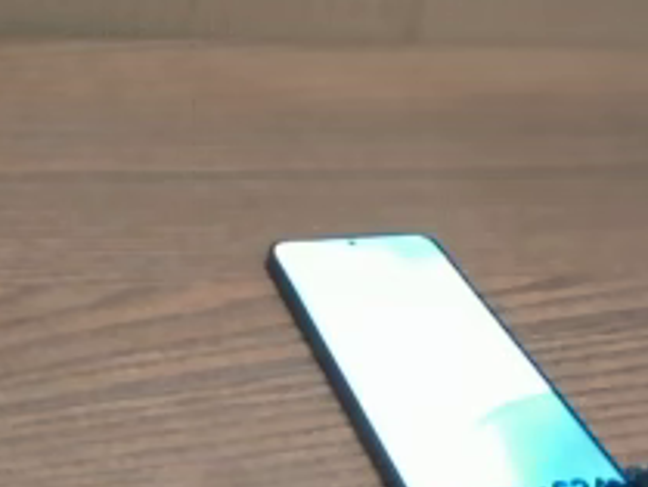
Operator: please estimate depth for the surface at (240, 4)
Give it in cm. Reply in plain English.
Robot: It's about 62 cm away.
Operator: The surface at (324, 426) is how far from the surface at (367, 122)? Give it in cm. Reply in plain English.
Robot: Somewhere around 24 cm.
Operator: Which object, the surface at (401, 147) or the surface at (324, 426), has more distance to the camera? Reply in plain English.
Robot: My answer is the surface at (401, 147).
Operator: Out of the surface at (283, 302) and the surface at (367, 122), which one is the farther away? Reply in plain English.
Robot: The more distant is the surface at (367, 122).
Operator: Work out how far the surface at (621, 227) is from the camera's viewpoint. Give it in cm. Reply in plain English.
Robot: It's 51 cm away.
Operator: Please estimate how far the surface at (283, 302) lies from the surface at (621, 227). Give it in cm. Reply in plain English.
Robot: I get 18 cm.
Operator: Depth reading at the surface at (252, 100)? Give it in cm. Reply in plain English.
Robot: The surface at (252, 100) sits about 56 cm away.
